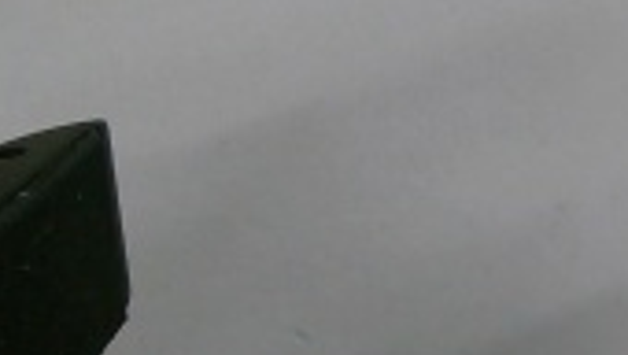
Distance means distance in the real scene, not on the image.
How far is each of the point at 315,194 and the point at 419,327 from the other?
0.101 ft

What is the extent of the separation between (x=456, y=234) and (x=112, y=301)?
69 mm

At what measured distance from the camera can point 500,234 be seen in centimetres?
14.4

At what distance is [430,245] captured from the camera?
0.14 m

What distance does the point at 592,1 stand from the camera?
161 mm

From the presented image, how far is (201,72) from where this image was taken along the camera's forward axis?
16.0cm

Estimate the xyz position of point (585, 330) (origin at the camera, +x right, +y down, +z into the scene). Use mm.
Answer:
(48, 27, 137)

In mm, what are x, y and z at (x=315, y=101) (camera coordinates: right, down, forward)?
(1, -15, 157)

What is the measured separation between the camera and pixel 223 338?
0.14 meters

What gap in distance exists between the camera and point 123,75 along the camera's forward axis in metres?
0.16

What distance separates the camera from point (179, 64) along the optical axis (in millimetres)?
161

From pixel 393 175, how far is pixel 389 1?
0.04m

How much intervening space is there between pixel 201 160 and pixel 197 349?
1.34 inches

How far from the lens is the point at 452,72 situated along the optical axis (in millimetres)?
157

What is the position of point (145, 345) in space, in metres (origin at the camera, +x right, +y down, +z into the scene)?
(-0.027, 0.028, 0.142)

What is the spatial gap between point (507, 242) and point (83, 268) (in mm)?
80

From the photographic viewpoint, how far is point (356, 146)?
0.15 metres

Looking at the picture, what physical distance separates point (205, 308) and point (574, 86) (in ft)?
0.27
